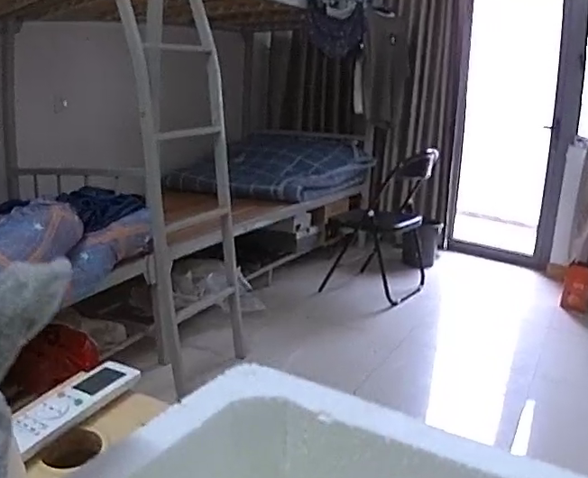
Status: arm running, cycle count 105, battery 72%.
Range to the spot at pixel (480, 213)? ~3.66 meters.
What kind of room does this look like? A dormitory-style bedroom
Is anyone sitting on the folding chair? No, it's empty.
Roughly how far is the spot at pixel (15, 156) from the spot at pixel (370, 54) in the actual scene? ~2.03 meters.
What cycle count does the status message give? The cycle count is 105.
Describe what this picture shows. It shows a room with metal bunk beds, a black folding chair near a bright glass door, and a white remote control beside an open pale box in the foreground.
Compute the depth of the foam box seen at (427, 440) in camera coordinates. ~0.19 meters.
